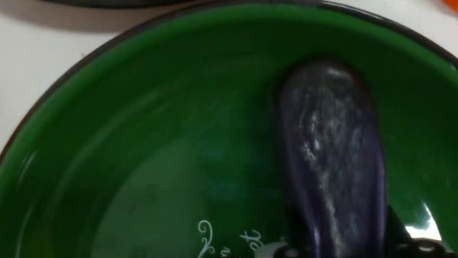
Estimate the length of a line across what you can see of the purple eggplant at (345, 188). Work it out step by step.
Actual size ≈ 3.3 cm
Endpoints: (288, 195), (386, 183)
Apparent size = √((386 - 288)² + (195 - 183)²) = 99 px
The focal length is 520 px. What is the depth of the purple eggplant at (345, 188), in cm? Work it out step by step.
Distance from the camera = focal length × actual size / apparent size = 520 × 3.3 / 99 = 17.3 cm
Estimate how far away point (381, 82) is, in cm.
20.6
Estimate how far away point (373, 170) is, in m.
0.174
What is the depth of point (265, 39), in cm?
20.1
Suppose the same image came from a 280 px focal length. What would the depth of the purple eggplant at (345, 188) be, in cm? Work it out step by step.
Distance from the camera = focal length × actual size / apparent size = 280 × 3.3 / 99 = 9.3 cm
